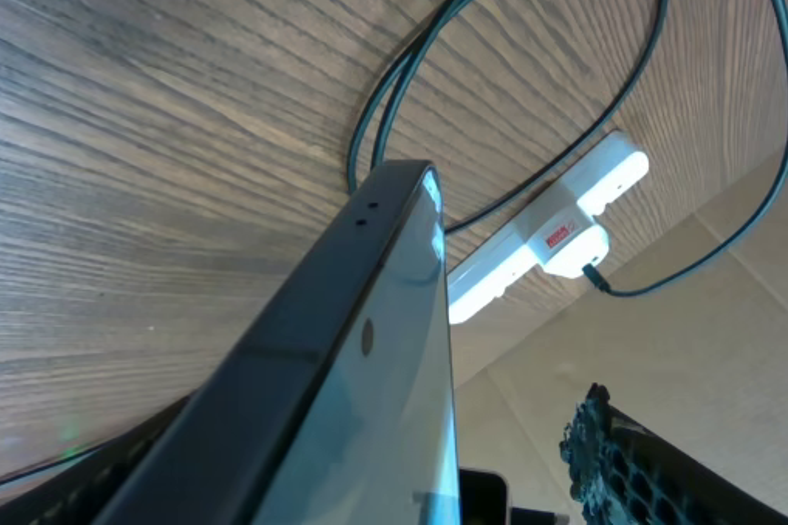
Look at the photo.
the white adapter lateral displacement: 4.3 in right
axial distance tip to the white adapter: 10.1 in
